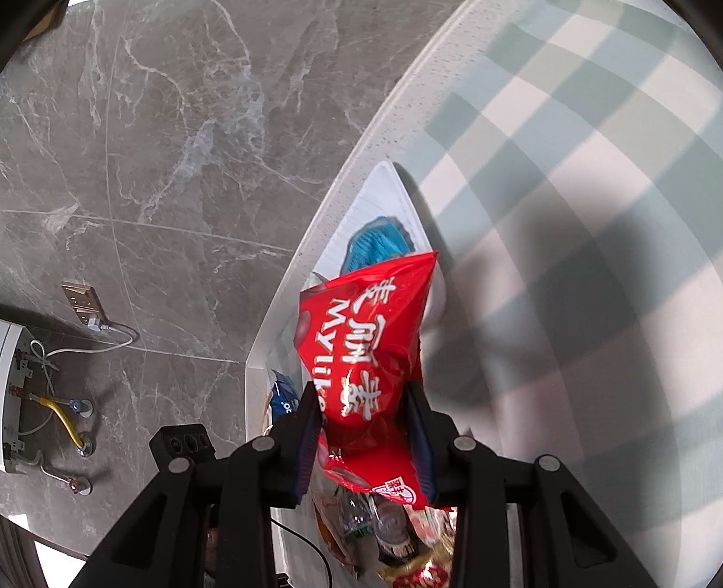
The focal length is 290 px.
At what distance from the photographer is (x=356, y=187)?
33.1 cm

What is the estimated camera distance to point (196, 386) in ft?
2.13

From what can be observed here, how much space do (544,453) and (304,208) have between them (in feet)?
1.20

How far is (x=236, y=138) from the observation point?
0.26m

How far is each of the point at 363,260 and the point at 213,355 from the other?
0.62 meters

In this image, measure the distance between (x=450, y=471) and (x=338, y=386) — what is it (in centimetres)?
4.5

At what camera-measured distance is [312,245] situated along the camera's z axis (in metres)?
0.41

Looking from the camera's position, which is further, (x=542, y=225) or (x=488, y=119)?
(x=488, y=119)

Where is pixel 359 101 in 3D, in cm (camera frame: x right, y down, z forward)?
(-0.2, -20.1, 25.3)

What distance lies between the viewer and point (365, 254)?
0.879 ft

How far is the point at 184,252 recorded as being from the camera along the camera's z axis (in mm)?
386

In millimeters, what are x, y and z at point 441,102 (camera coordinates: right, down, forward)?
(81, -199, 243)

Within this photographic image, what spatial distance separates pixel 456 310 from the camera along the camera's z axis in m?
0.21

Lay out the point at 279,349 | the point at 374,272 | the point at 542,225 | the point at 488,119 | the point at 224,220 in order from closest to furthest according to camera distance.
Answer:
the point at 374,272 → the point at 542,225 → the point at 488,119 → the point at 224,220 → the point at 279,349

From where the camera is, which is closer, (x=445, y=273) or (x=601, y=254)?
(x=601, y=254)

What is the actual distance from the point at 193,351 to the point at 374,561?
655 millimetres

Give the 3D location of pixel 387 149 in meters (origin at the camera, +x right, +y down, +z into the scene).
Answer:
(0.028, -0.160, 0.291)

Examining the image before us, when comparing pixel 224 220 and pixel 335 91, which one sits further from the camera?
pixel 224 220

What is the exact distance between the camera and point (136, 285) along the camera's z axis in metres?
0.42

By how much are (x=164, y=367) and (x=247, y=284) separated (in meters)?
0.42

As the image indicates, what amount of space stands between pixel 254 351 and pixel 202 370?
0.572 ft

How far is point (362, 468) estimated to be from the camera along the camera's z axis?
0.10 metres

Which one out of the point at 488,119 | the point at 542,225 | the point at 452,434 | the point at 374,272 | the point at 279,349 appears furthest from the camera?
the point at 279,349
